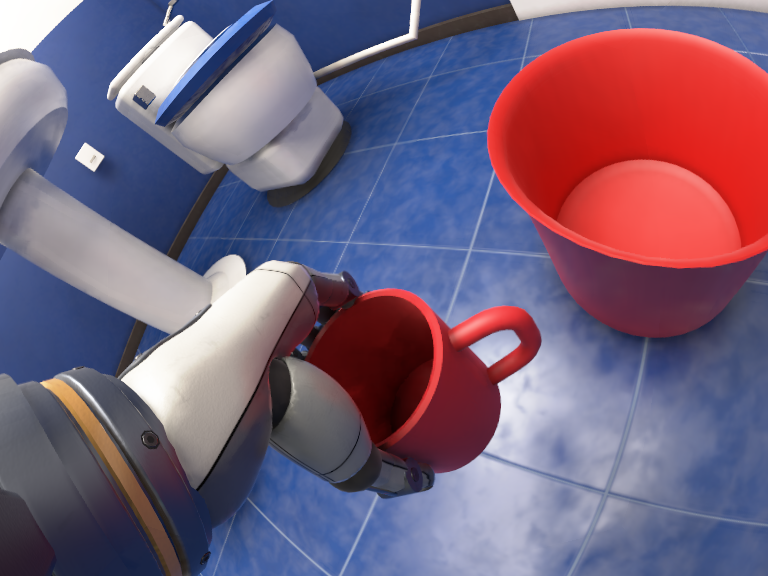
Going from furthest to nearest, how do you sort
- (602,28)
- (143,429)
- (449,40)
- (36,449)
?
(449,40) > (602,28) > (143,429) > (36,449)

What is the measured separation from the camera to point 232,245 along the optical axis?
4.013ft

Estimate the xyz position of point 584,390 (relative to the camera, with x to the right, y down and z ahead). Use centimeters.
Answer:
(26.8, 13.7, 40.5)

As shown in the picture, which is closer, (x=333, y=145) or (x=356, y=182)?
(x=356, y=182)

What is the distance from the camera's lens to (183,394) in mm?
66

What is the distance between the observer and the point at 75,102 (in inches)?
41.23

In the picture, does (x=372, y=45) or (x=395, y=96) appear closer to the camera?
(x=395, y=96)

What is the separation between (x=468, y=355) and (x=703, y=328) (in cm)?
42.1

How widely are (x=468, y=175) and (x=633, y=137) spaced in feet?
1.146

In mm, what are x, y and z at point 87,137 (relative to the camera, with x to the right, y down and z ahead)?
(-1414, -718, 1145)

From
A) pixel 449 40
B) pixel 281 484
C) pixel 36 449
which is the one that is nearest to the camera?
pixel 36 449

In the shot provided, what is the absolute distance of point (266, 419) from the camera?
0.267ft

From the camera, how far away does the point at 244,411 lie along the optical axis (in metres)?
0.075

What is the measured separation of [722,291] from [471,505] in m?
0.410

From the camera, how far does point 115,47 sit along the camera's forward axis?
111.1 cm

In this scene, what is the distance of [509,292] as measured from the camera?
53.6cm

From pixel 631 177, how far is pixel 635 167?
0.073 feet

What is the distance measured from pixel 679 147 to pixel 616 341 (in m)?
0.333

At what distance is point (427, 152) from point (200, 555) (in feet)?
2.835

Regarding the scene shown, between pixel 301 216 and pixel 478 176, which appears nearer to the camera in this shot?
pixel 478 176

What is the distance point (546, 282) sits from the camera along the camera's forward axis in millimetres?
505

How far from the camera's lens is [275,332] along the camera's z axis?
0.101 metres

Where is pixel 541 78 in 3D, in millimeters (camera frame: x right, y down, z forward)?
(209, -278, 377)
